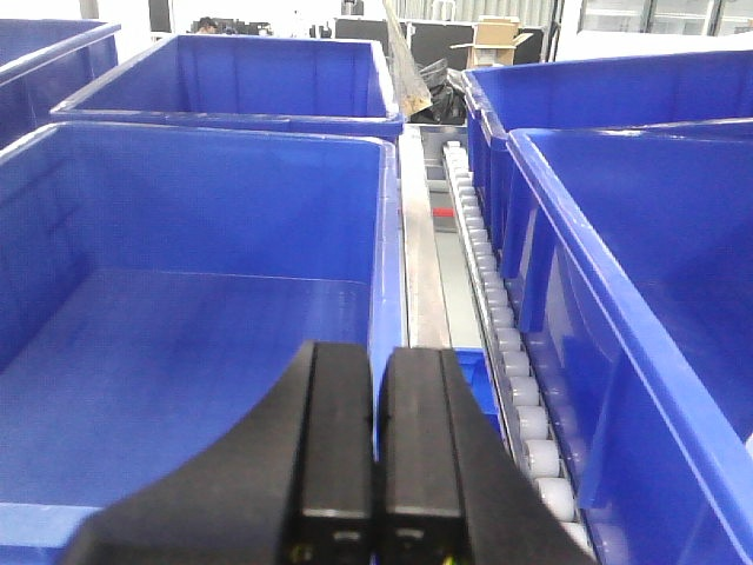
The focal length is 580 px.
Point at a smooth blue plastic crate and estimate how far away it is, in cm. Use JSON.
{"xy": [237, 82], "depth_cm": 100.8}
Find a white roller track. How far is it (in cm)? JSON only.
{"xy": [542, 464], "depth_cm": 44.4}
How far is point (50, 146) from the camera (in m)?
0.53
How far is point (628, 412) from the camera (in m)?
0.32
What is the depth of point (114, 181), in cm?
57.2
